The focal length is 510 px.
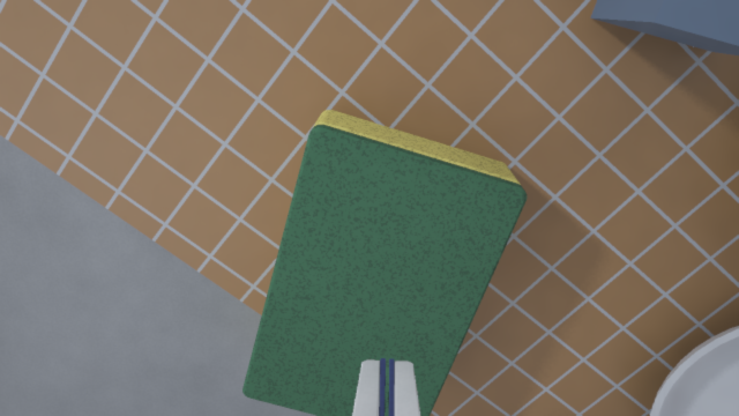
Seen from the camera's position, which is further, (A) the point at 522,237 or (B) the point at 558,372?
(B) the point at 558,372

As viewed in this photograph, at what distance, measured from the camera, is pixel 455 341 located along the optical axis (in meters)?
0.163

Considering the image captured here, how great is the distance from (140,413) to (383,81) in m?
0.174

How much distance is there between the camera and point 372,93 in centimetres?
16.3

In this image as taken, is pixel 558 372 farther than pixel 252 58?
Yes

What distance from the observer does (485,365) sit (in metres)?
0.200

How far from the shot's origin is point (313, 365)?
16.9cm

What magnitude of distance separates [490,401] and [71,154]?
0.600ft

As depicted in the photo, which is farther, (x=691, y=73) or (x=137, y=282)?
(x=137, y=282)

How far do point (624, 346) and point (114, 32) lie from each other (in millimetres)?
210

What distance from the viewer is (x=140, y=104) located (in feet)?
0.547

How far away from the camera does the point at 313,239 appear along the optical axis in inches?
5.96

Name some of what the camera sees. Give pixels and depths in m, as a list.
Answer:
- sponge (378, 264): 0.153 m

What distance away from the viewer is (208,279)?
19.2cm

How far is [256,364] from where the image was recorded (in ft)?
0.555

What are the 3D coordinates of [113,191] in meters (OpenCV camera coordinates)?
(-0.090, -0.006, 0.179)

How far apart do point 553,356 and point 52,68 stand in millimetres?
204

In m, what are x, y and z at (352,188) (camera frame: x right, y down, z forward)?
(-0.005, -0.005, 0.145)
